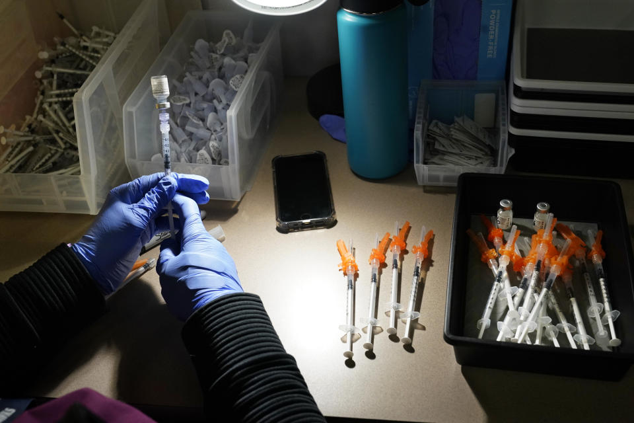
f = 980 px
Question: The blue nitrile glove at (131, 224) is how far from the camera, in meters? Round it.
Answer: about 1.1 meters

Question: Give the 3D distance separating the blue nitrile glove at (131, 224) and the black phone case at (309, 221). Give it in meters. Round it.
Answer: about 0.2 meters

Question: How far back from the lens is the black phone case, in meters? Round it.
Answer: about 1.2 meters

